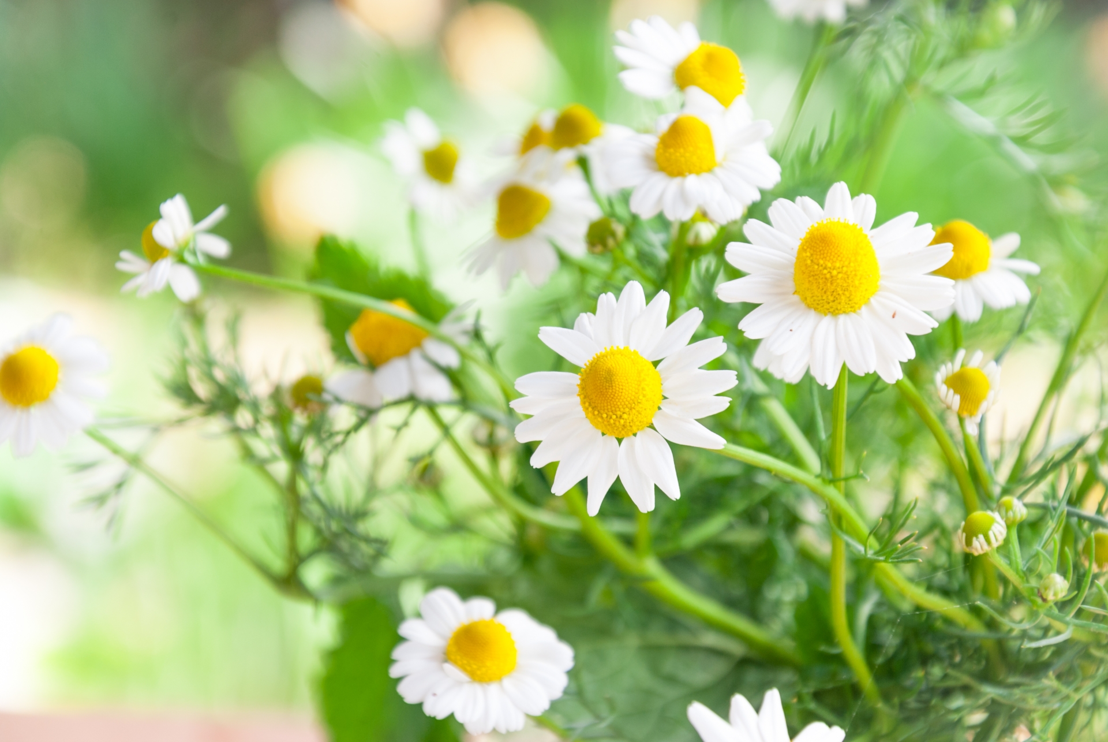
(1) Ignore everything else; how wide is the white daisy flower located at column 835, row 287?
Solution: approximately 0.9 inches
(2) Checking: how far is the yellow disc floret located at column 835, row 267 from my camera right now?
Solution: approximately 4.8 inches
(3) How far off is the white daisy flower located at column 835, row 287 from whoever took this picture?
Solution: approximately 4.8 inches
